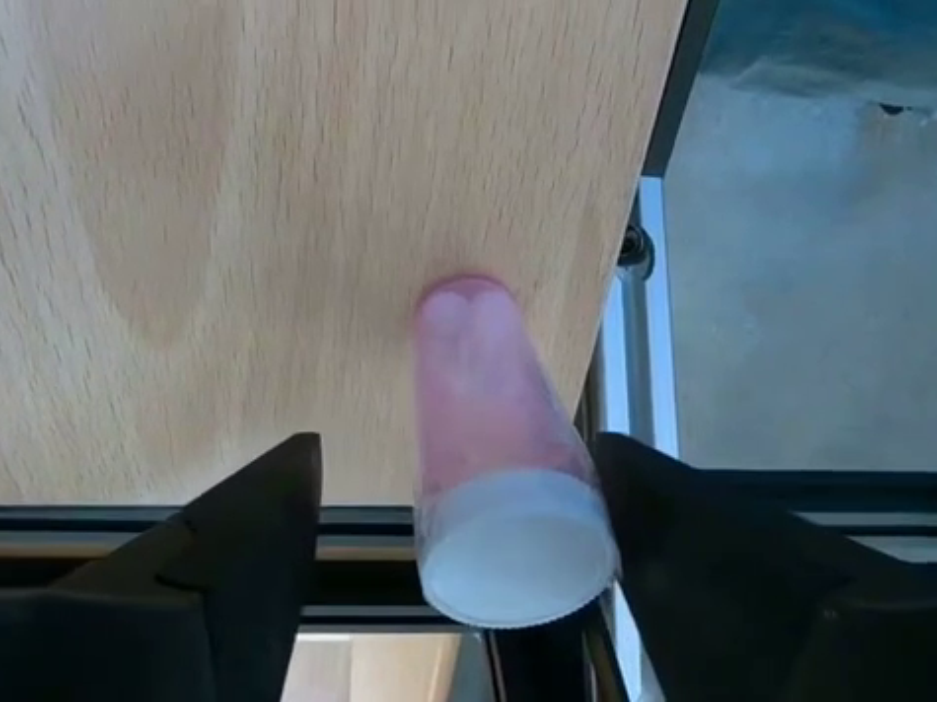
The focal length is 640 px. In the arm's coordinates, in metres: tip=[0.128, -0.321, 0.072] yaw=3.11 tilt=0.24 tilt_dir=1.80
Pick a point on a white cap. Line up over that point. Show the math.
White cap: at (519, 551)
Going straight down, the gripper lands at: (455, 464)
Gap right in the image ~ 0.004 m
Gap up in the image ~ 0.011 m, ignoring height (the point only appears below the landing spot because of the viewpoint)
Image right, in the arm's axes = (cos(yaw), sin(yaw)) = (cos(3.11), sin(3.11)) = (-1.000, 0.032)
Image up, in the arm's axes = (-sin(yaw), cos(yaw)) = (-0.032, -1.000)
Move = gap right * image right + gap up * image up = 0.004 * (-1.000, 0.032) + 0.011 * (-0.032, -1.000) = (-0.004, -0.011) m
Goal = tip + move = (0.128, -0.321) + (-0.004, -0.011) = (0.124, -0.332) m
Distance to move = sqrt((-0.004)**2 + (-0.011)**2) = 0.012 m
Already lined up (within 0.02 m)? 0.012 < 0.02, so yes
